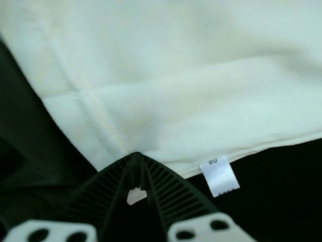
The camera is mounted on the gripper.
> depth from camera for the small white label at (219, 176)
14.3 cm
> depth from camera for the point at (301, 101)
14.6 cm
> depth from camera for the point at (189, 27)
12.7 cm
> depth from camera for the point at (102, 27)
12.7 cm
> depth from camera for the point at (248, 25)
11.5 cm
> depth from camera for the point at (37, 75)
12.8 cm
